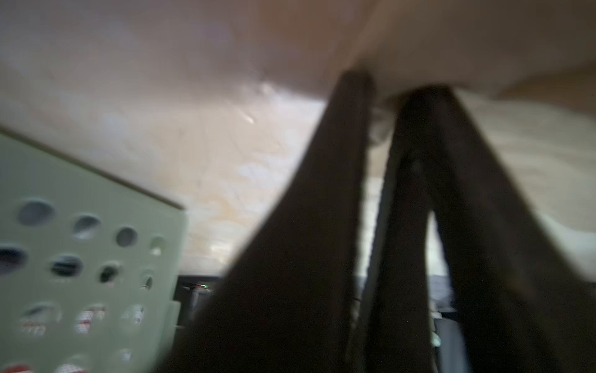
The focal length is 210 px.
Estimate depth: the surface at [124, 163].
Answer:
3.9 in.
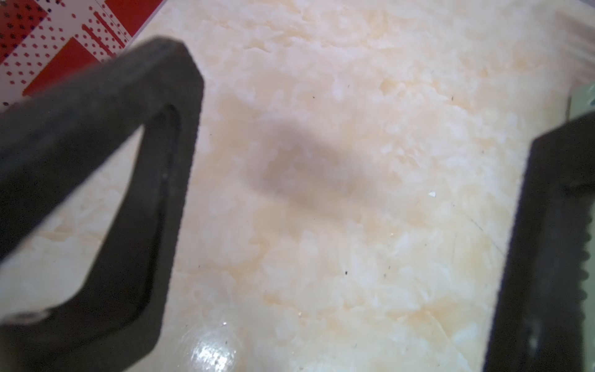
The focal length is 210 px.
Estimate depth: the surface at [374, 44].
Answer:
9.5 in.
